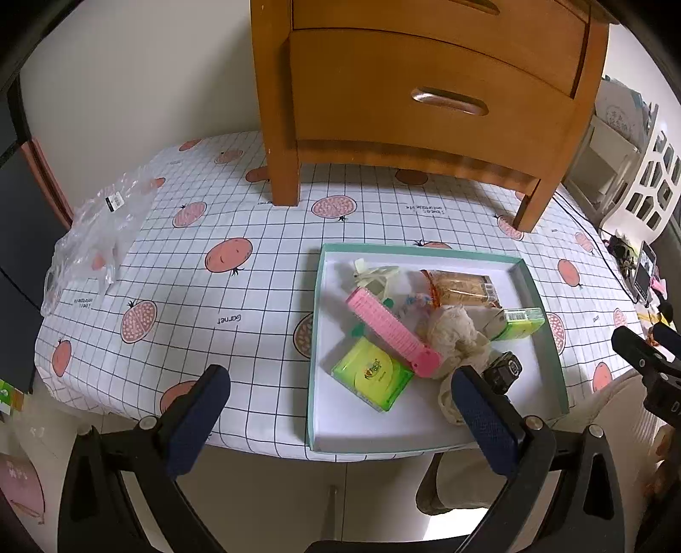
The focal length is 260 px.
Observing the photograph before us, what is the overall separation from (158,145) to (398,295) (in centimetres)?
81.8

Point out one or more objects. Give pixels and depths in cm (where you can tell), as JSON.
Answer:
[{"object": "crumpled clear plastic bag", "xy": [98, 238]}, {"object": "wooden drawer cabinet", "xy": [426, 128], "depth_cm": 24.1}]

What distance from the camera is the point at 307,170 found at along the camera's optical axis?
483 millimetres

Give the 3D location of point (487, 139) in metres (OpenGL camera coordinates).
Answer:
(0.179, 0.183, -0.239)

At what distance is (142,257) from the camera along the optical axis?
34.1cm

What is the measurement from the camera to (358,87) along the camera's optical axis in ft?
0.684

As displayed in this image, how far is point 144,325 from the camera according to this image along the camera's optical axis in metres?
0.279

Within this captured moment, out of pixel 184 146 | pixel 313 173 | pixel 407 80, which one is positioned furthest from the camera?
pixel 184 146

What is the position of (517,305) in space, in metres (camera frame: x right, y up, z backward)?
(0.252, -0.020, -0.308)

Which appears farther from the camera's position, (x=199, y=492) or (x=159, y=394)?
(x=199, y=492)

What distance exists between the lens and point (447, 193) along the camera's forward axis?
1.491 feet

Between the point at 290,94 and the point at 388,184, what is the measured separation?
11.08 inches

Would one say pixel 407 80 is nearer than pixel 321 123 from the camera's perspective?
Yes

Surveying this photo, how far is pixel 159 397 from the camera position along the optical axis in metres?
0.230

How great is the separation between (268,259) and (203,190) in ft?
0.803

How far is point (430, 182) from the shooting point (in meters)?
0.473

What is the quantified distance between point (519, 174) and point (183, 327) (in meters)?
0.494

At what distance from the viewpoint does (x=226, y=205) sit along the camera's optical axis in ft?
1.335
